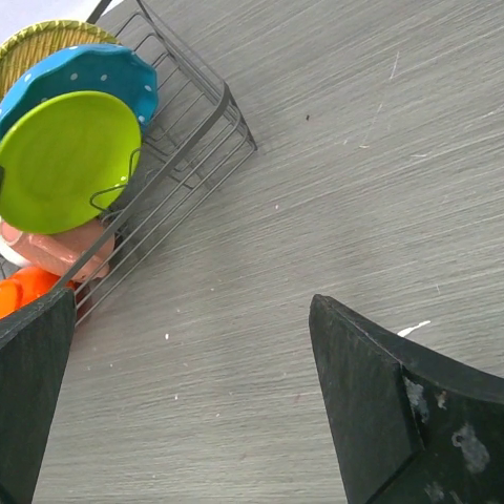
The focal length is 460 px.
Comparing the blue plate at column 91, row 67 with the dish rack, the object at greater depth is the dish rack.
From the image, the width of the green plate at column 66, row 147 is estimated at 5.7 in.
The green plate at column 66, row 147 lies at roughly 15.8 in from the camera.
